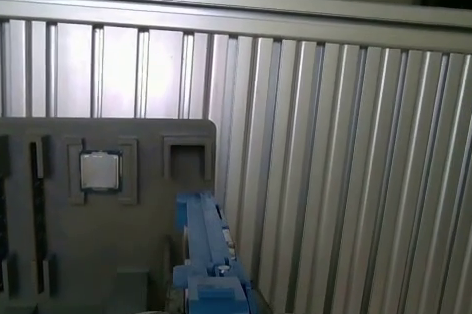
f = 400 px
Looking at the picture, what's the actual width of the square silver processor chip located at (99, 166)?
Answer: roughly 0.033 m
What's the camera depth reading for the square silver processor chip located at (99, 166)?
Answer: roughly 0.341 m
